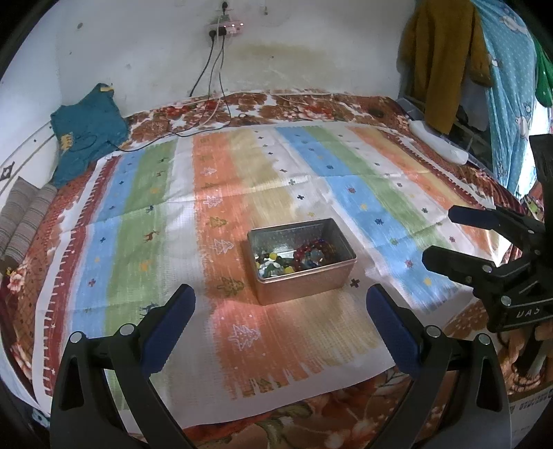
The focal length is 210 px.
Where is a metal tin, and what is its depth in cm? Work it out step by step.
Pixel: (285, 237)
Edge pixels: (295, 223), (310, 294)
Size in the image = sqrt((310 - 295)**2 + (294 - 223)**2) = 73 px
Real size ~ 11.1 cm
Distance from the camera = focal length * real size / size in the image = 210 * 11.1 / 73 = 31.9 cm
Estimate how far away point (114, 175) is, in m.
0.51
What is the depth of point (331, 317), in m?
0.28
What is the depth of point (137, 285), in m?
0.28
